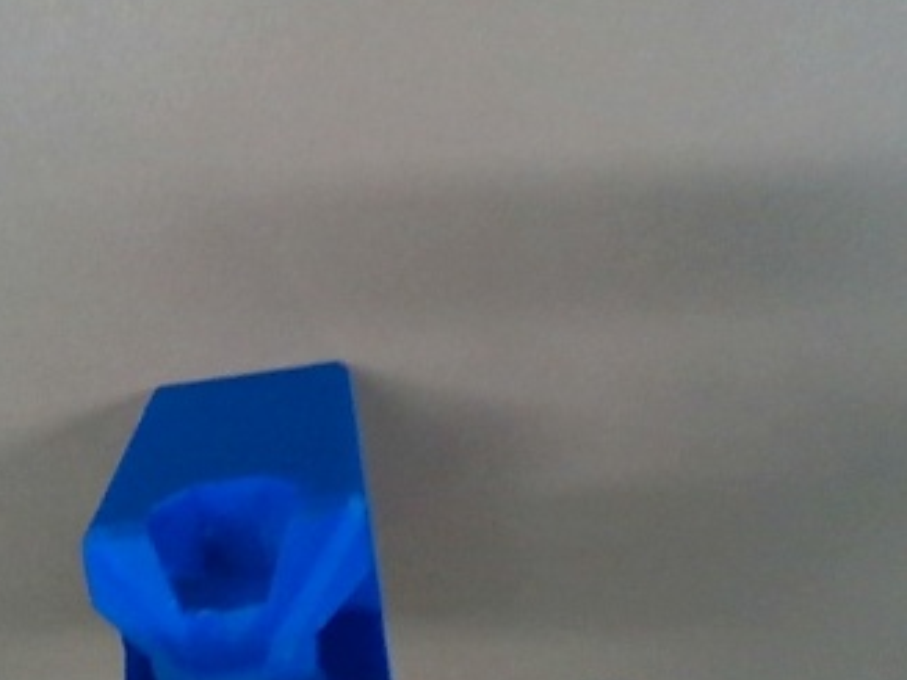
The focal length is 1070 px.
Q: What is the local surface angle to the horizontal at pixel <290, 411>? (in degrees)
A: 87 deg.
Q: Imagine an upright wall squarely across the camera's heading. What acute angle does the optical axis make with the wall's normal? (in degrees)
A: 75 deg.
